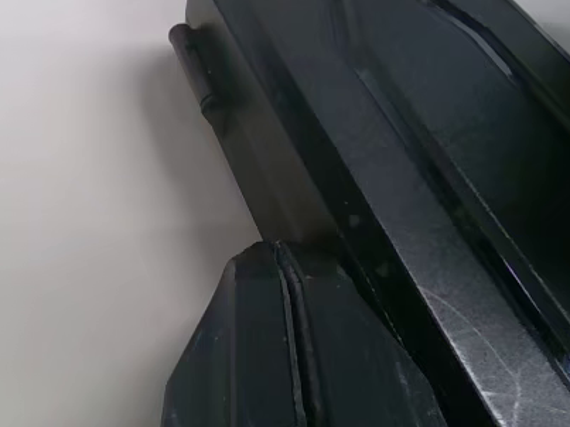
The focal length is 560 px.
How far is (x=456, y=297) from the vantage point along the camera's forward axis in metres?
0.081

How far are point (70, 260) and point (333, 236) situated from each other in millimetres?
48

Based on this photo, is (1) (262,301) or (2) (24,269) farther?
(2) (24,269)

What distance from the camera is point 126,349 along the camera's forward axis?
0.092m

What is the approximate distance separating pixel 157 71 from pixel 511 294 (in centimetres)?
9.4

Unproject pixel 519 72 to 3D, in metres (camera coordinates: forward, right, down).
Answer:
(0.122, 0.049, -0.029)

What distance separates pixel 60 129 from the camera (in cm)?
11.7

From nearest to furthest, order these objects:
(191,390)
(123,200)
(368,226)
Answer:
(191,390), (368,226), (123,200)

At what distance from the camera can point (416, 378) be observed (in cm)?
6.5

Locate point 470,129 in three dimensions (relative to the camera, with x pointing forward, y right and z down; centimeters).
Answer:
(10.6, 3.4, -1.5)

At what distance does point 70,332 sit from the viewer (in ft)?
0.300

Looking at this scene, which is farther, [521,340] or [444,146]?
[444,146]

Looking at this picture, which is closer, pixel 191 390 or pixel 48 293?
pixel 191 390

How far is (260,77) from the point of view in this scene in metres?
0.107

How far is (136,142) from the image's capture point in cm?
12.0

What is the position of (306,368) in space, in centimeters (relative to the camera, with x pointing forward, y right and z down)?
(6.2, 0.2, 1.7)

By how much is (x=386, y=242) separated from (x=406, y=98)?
3.5 centimetres

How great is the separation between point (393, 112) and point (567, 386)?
0.172ft

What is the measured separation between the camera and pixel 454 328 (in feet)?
0.254

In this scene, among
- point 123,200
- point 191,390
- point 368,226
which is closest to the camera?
point 191,390

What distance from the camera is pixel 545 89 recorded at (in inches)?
4.72
